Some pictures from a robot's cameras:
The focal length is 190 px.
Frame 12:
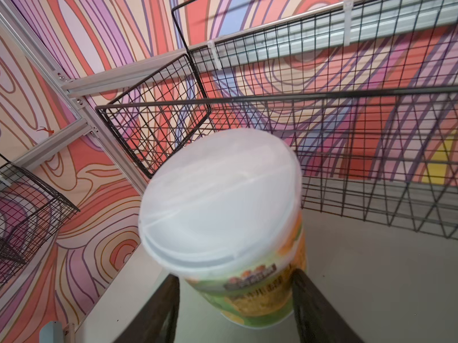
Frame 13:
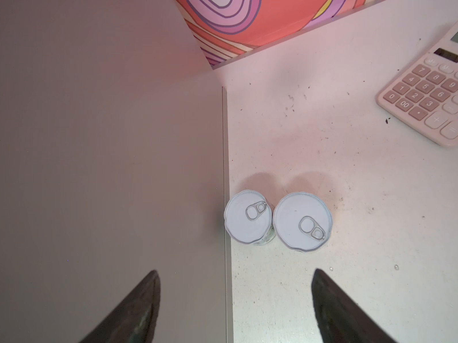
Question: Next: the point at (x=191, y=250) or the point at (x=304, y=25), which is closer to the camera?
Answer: point at (x=191, y=250)

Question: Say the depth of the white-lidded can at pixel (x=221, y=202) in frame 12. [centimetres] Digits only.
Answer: 7.6

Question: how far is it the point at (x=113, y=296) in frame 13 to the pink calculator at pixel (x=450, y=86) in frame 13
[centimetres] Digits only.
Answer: 46.1

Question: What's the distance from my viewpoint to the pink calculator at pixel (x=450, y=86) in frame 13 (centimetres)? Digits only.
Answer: 26.7

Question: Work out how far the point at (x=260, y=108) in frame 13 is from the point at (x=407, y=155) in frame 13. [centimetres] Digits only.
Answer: 26.0

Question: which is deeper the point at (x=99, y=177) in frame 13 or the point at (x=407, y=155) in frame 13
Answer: point at (x=407, y=155) in frame 13

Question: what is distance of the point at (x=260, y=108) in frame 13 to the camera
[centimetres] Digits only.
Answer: 41.3

